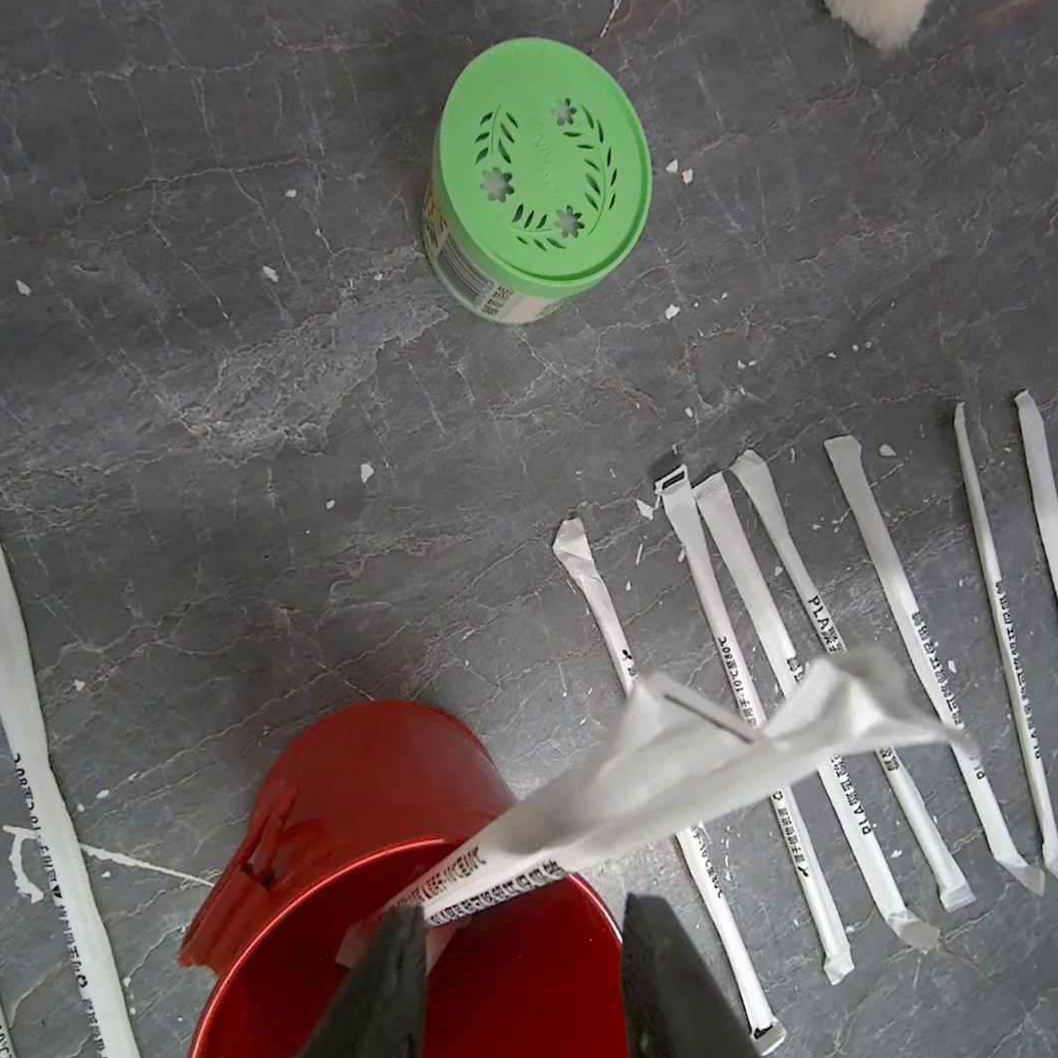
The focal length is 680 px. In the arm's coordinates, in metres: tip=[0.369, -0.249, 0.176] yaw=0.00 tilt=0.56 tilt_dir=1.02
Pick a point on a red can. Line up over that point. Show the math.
Red can: at (383, 787)
Where the gripper would land: (406, 743)
Gap right in the picture ≈ -0.011 m
Gap up in the picture ≈ -0.001 m
Picture right, in the arm's axes = (cos(yaw), sin(yaw)) = (cos(0.00), sin(0.00)) = (1.000, 0.000)
Picture up, in the arm's axes = (-sin(yaw), cos(yaw)) = (0.000, 1.000)
Move = gap right × picture right + gap up × picture up = -0.011 × (1.000, 0.000) + (-0.001) × (0.000, 1.000) = (-0.011, -0.001) m
New position = tip + move = (0.369, -0.249) + (-0.011, -0.001) = (0.358, -0.250) m
Length of the move = √((-0.011)² + (-0.001)²) = 0.011 m
Lined up before moving (within 0.02 m)? 0.011 < 0.02, so yes
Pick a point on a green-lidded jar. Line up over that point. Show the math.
Green-lidded jar: at (538, 189)
Where the gripper would land: (406, 743)
Gap right in the picture ≈ 0.037 m
Gap up in the picture ≈ 0.157 m
Picture right, in the arm's axes = (cos(yaw), sin(yaw)) = (cos(0.00), sin(0.00)) = (1.000, 0.000)
Picture up, in the arm's axes = (-sin(yaw), cos(yaw)) = (0.000, 1.000)
Move = gap right × picture right + gap up × picture up = 0.037 × (1.000, 0.000) + 0.157 × (0.000, 1.000) = (0.037, 0.157) m
New position = tip + move = (0.369, -0.249) + (0.037, 0.157) = (0.406, -0.092) m
Length of the move = √(0.037² + 0.157²) = 0.161 m
Lined up before moving (within 0.02 m)? 0.161 ≥ 0.02, so no
